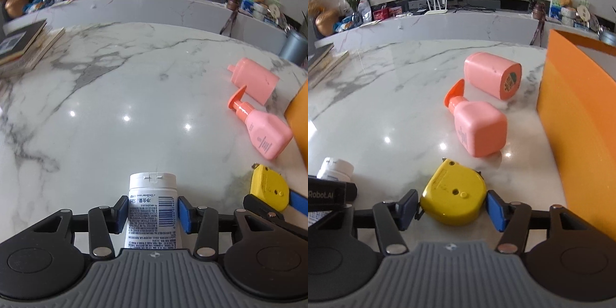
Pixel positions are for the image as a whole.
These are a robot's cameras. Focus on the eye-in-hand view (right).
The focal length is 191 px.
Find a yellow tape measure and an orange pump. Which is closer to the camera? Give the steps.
Yellow tape measure: at (455, 196), depth ≈ 13.5 cm
Orange pump: at (478, 128), depth ≈ 17.4 cm
Comparison: 13.5 < 17.4
Closer to the camera: yellow tape measure
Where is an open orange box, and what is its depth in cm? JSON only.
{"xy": [582, 130], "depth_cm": 13.1}
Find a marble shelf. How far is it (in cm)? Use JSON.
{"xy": [430, 26], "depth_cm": 146.6}
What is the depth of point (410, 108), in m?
0.27
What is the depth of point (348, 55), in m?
0.51
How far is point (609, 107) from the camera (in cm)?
9.2
